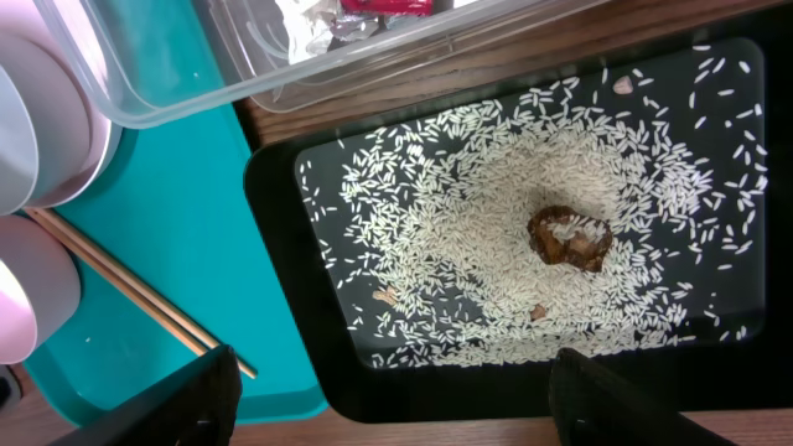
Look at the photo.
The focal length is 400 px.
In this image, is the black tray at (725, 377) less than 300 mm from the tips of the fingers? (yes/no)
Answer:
yes
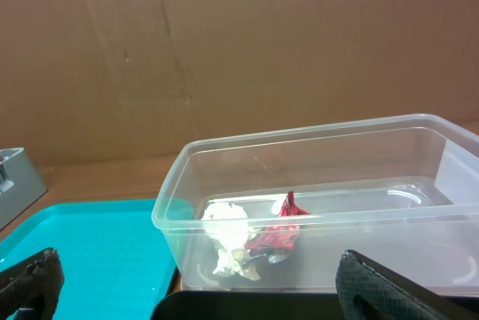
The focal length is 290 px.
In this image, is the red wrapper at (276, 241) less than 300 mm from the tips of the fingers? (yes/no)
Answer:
yes
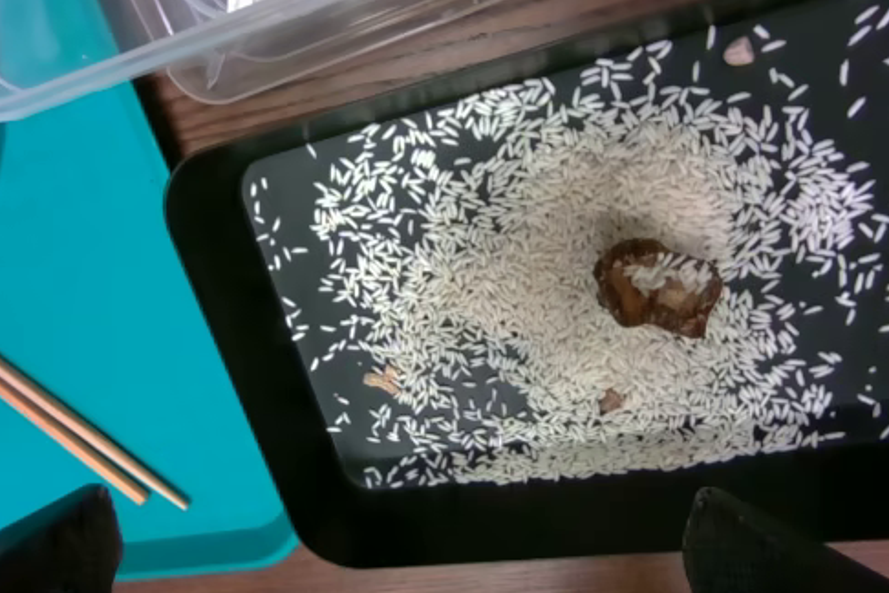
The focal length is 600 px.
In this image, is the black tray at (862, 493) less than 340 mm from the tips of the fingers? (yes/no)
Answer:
yes
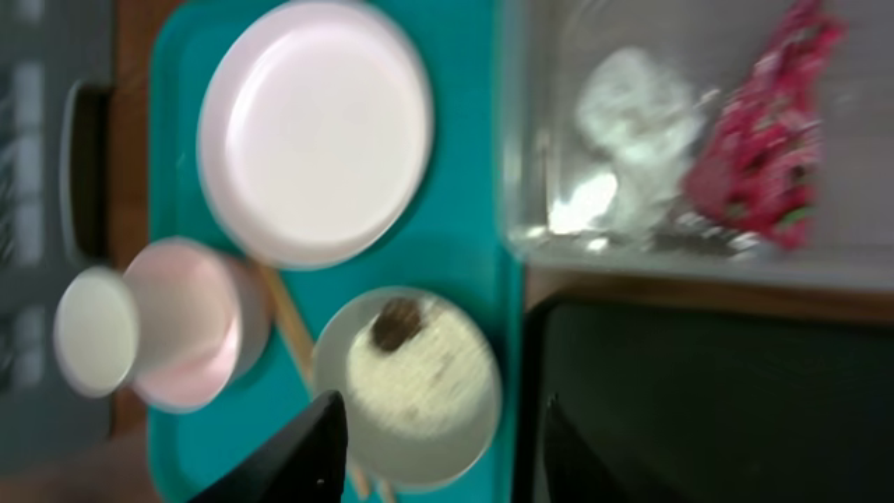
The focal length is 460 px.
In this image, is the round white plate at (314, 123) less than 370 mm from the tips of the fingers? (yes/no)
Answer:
yes
